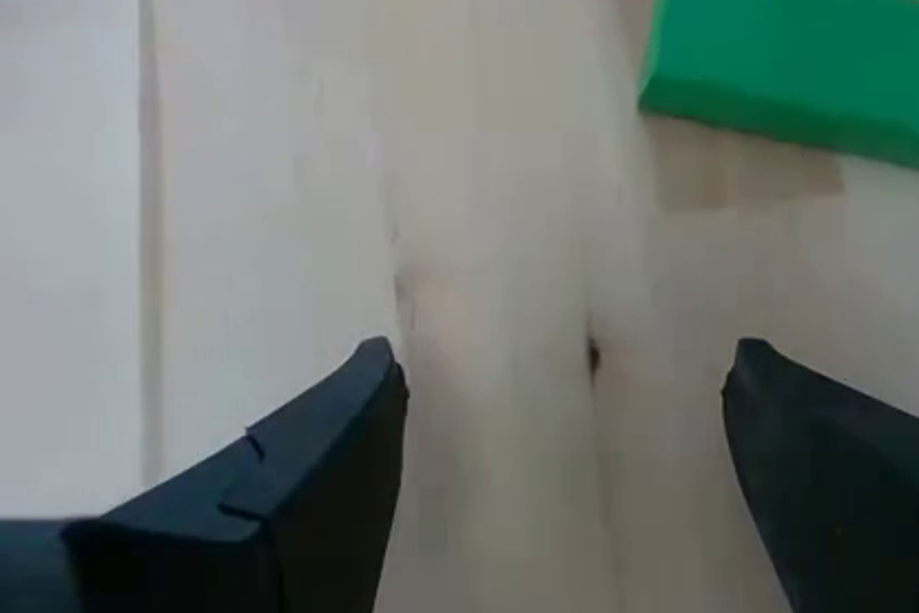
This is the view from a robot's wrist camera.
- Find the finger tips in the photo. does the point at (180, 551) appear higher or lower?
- In the photo, the point at (180, 551) appears lower than the finger tips.
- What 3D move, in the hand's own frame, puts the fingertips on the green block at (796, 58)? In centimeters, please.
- To get to the green block at (796, 58): 4.6 centimetres to the right, 4.4 centimetres up and 4.3 centimetres forward.
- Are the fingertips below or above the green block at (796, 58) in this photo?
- In the photo, the fingertips are below the green block at (796, 58).
